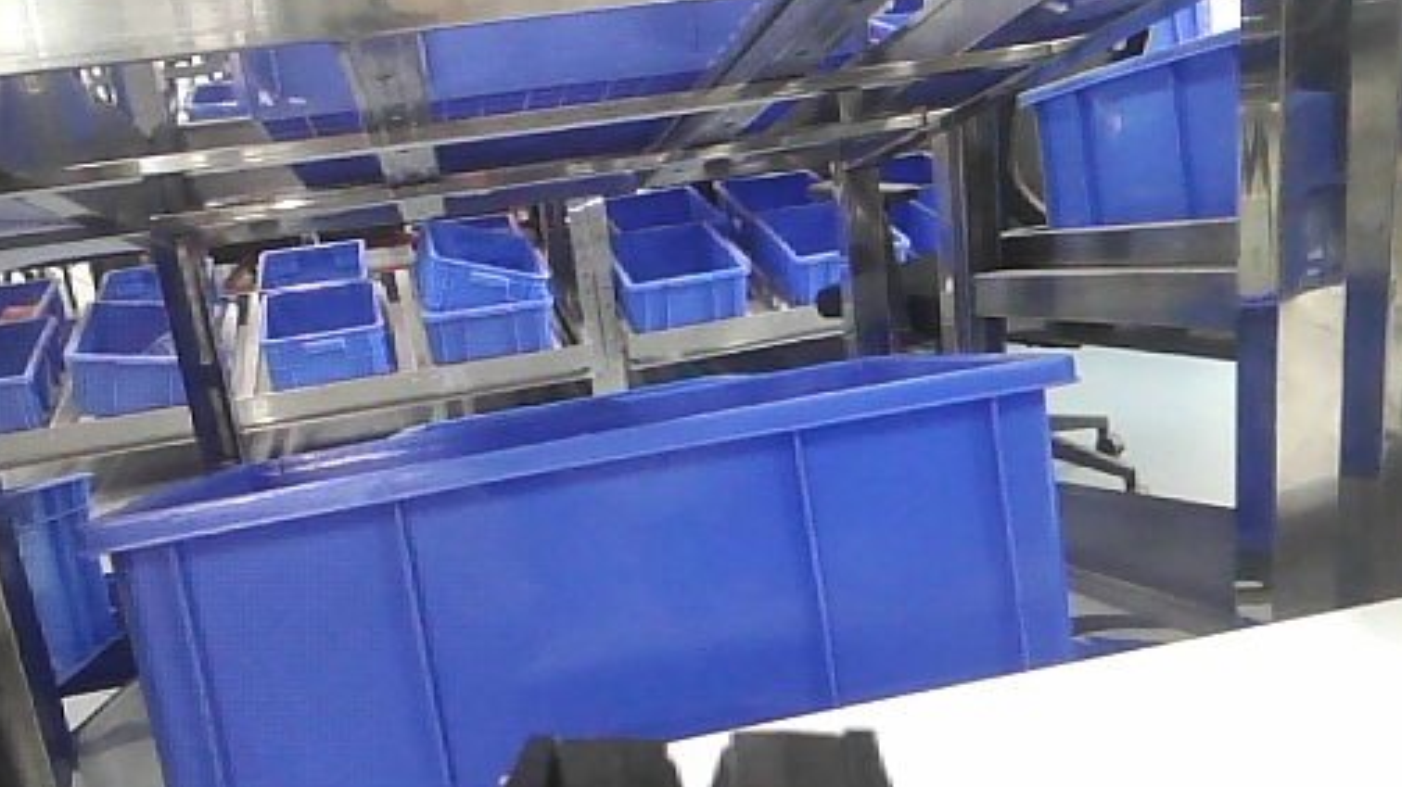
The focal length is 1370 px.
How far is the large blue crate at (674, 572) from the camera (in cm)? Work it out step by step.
True size ≈ 44.2 cm
Edges: (145, 692), (1056, 486)
Size in the image = √((1056 − 145)² + (692 − 486)²) = 934 px
Depth = focal length × true size / size in the image = 1370 × 44.2 / 934 = 64.8 cm
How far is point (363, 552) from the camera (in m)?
0.625
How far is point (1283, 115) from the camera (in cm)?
65.3
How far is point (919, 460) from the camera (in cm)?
67.0
